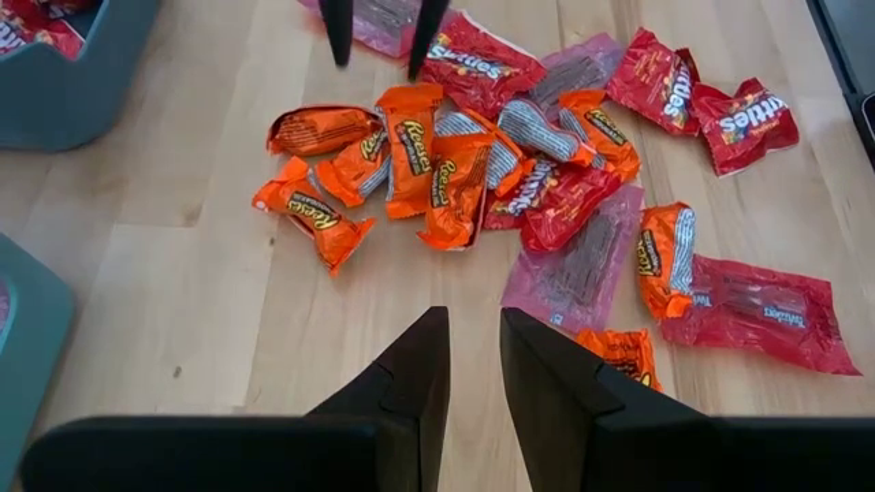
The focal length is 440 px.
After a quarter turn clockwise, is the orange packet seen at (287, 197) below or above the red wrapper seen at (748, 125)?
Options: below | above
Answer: above
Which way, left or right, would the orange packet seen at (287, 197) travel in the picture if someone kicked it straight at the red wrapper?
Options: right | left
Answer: right
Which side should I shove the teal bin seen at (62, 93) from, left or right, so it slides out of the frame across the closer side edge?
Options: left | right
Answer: right
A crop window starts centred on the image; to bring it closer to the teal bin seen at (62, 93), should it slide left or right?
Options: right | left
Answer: left
